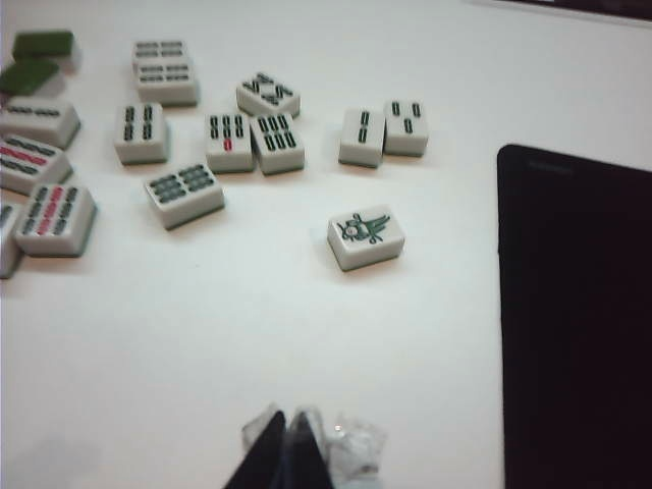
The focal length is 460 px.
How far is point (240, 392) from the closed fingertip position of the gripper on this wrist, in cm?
17.3

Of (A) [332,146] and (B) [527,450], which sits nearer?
(B) [527,450]

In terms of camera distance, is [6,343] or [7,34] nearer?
[6,343]

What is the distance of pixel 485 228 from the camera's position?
1.120ft

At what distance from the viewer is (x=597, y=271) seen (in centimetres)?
32.4

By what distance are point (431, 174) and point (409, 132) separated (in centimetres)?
3.7

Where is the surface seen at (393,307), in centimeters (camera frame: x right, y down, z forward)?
(3.8, 4.0, 29.7)

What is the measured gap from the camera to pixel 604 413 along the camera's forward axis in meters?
0.266

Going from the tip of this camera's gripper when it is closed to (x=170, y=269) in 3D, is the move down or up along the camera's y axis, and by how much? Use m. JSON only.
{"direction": "up", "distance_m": 0.023}

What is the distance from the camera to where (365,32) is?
47.9 centimetres

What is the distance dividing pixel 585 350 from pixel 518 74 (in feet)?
0.949

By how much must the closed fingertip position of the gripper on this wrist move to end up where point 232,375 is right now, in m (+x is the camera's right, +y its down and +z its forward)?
(-0.048, 0.036, 0.167)

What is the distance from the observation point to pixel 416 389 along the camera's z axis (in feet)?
0.876

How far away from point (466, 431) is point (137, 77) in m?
0.352

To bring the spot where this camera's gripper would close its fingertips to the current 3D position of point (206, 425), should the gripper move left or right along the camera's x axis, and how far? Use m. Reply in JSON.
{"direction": "left", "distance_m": 0.059}

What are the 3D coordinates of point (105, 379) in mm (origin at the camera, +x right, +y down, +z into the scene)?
(-126, 73, 255)

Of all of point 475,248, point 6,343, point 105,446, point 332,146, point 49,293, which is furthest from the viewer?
point 332,146

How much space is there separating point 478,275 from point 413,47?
0.271m

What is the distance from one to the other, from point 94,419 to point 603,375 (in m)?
0.290

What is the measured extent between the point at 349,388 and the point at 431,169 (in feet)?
0.630

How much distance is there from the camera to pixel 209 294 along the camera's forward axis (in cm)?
29.0

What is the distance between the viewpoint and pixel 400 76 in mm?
440

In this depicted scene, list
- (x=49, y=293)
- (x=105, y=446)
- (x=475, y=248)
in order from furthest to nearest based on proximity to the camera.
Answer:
(x=475, y=248), (x=49, y=293), (x=105, y=446)

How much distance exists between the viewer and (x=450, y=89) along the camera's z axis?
1.430ft

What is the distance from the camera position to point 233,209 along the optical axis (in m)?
0.331

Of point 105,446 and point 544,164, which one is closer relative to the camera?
point 105,446

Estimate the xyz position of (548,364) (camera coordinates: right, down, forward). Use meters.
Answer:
(0.129, 0.072, 0.281)
